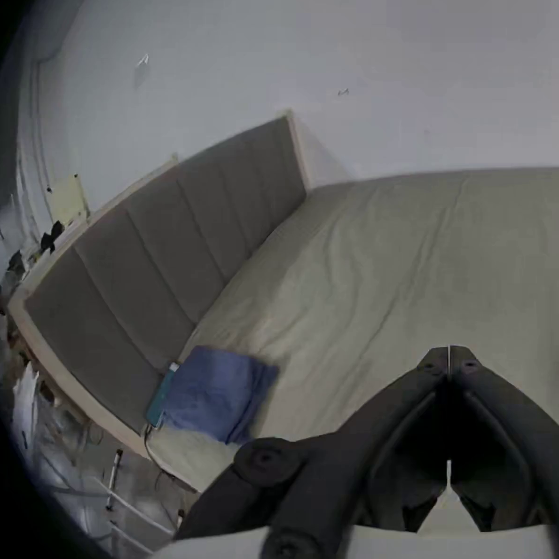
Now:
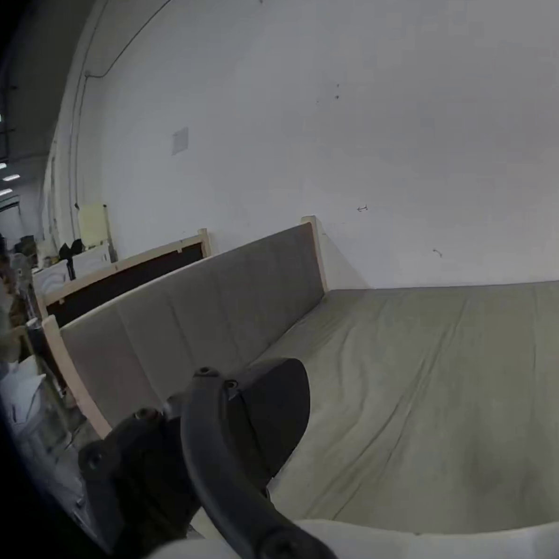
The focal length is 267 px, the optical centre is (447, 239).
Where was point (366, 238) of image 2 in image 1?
[348, 125]
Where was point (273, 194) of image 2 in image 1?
[243, 96]
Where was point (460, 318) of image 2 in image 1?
[457, 200]
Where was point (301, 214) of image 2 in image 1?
[275, 110]
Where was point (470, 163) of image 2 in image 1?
[463, 37]
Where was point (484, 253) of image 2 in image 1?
[480, 134]
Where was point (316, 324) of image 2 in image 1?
[300, 222]
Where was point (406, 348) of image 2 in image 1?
[401, 233]
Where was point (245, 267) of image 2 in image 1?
[215, 170]
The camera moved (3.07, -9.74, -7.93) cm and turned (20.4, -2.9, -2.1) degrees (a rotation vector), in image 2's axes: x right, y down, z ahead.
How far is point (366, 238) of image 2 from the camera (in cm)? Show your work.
In image 1: (348, 125)
Lens distortion: too large to triangulate
Depth ≈ 121.2 cm
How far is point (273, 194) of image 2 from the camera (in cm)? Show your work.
In image 1: (243, 96)
Lens distortion: too large to triangulate
Depth ≈ 117.2 cm
